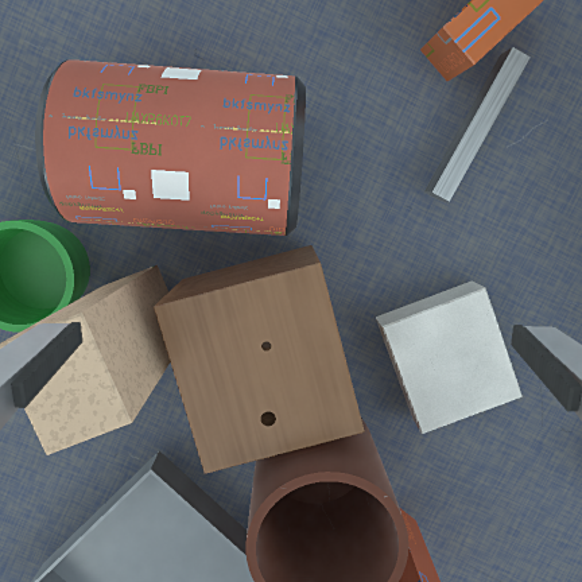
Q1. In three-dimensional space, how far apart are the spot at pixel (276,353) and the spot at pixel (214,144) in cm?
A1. Around 9.2 cm

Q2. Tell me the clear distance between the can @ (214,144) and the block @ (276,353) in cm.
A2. Around 1.2 cm

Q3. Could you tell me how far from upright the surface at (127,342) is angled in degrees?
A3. Around 0 degrees

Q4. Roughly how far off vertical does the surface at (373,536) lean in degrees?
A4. Around 1 degree

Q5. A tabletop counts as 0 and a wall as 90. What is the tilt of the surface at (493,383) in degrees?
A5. Around 0 degrees

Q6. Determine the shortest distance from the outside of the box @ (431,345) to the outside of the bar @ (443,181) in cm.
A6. Around 4.8 cm

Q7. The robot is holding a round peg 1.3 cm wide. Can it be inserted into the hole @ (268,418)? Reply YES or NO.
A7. NO

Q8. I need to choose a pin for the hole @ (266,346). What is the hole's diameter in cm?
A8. Around 0.4 cm

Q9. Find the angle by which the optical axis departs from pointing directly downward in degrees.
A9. Around 11 degrees

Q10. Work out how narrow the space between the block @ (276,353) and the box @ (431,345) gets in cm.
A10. Around 2.4 cm

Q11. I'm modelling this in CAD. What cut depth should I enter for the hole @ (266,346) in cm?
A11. Around 0.4 cm

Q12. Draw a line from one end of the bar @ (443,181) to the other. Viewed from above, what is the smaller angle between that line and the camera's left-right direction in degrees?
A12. Around 62 degrees

